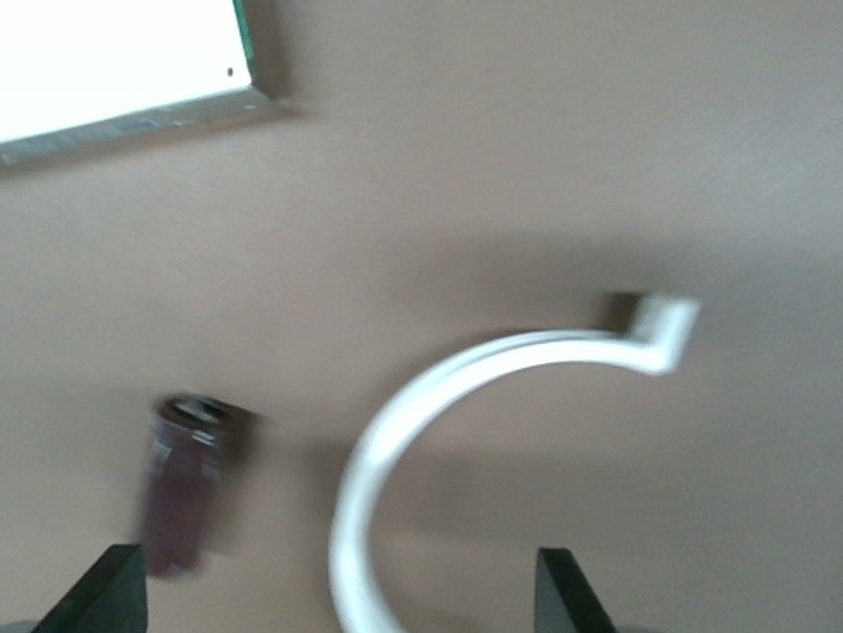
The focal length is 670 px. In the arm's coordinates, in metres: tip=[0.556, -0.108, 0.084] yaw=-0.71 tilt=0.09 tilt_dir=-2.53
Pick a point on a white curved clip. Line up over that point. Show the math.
White curved clip: pixel (353, 531)
Going straight down, the gripper lands at: (356, 476)
Gap right in the image ≈ -0.002 m
Gap up in the image ≈ -0.022 m
Image right, in the arm's axes = (cos(yaw), sin(yaw)) = (cos(-0.71), sin(-0.71)) = (0.758, -0.652)
Image up, in the arm's axes = (-sin(yaw), cos(yaw)) = (0.652, 0.758)
Move = gap right × image right + gap up × image up = -0.002 × (0.758, -0.652) + (-0.022) × (0.652, 0.758) = (-0.016, -0.015) m
New position = tip + move = (0.556, -0.108) + (-0.016, -0.015) = (0.540, -0.123) m
Length of the move = √((-0.016)² + (-0.015)²) = 0.022 m
Already lined up (within 0.02 m)? 0.022 ≥ 0.02, so no
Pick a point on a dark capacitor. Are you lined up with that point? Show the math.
Dark capacitor: pixel (187, 483)
Going straight down, the gripper lands at: (356, 476)
Gap right in the image ≈ -0.061 m
Gap up in the image ≈ -0.002 m
Image right, in the arm's axes = (cos(yaw), sin(yaw)) = (cos(-0.71), sin(-0.71)) = (0.758, -0.652)
Image up, in the arm's axes = (-sin(yaw), cos(yaw)) = (0.652, 0.758)
Move = gap right × image right + gap up × image up = -0.061 × (0.758, -0.652) + (-0.002) × (0.652, 0.758) = (-0.048, 0.038) m
New position = tip + move = (0.556, -0.108) + (-0.048, 0.038) = (0.508, -0.070) m
Length of the move = √((-0.048)² + 0.038²) = 0.061 m
Lined up (within 0.02 m)? 0.061 ≥ 0.02, so no
